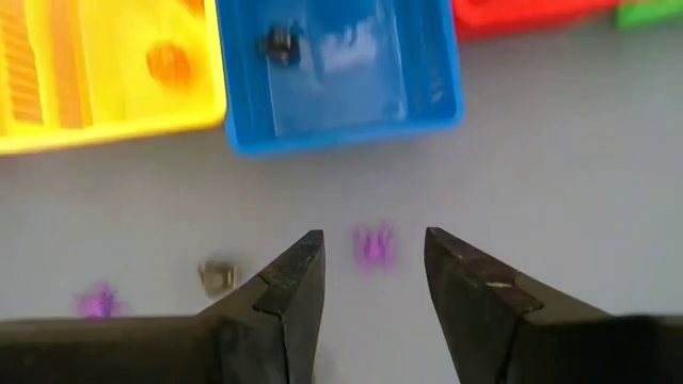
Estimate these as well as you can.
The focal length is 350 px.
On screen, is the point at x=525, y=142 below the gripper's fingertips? No
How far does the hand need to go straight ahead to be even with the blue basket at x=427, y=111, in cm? About 10.0 cm
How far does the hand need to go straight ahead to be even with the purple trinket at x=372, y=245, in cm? About 9.7 cm
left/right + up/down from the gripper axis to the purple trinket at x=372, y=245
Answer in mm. Right by 10 mm, down by 53 mm
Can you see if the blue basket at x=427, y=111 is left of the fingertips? No
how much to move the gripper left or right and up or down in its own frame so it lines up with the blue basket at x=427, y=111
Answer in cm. Right by 3.8 cm, up by 3.0 cm
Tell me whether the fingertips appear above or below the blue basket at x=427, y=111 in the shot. Below
